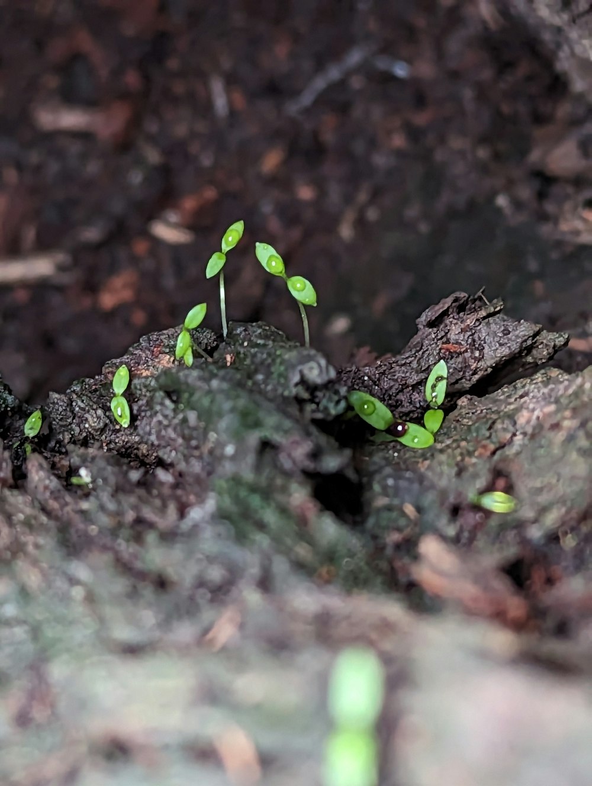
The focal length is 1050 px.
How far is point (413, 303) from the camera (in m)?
0.150
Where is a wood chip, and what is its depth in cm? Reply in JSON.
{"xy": [170, 232], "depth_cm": 15.9}
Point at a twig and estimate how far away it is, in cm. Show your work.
Pixel: (331, 76)
Edge pixels: (286, 112), (374, 41)
Size in the image = √((374 − 286)² + (112 − 41)²) = 113 px
Real size ≈ 1.7 cm
Depth = focal length × real size / size in the image = 1050 × 1.7 / 113 = 15.8 cm
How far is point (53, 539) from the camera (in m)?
0.077
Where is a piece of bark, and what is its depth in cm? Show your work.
Pixel: (462, 352)
Edge pixels: (347, 387), (566, 333)
Size in the image = √((566 − 347)² + (387 − 333)²) = 226 px
Real size ≈ 2.1 cm
Depth = focal length × real size / size in the image = 1050 × 2.1 / 226 = 9.8 cm
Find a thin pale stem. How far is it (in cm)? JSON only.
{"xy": [223, 305], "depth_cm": 9.2}
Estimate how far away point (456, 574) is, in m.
0.070
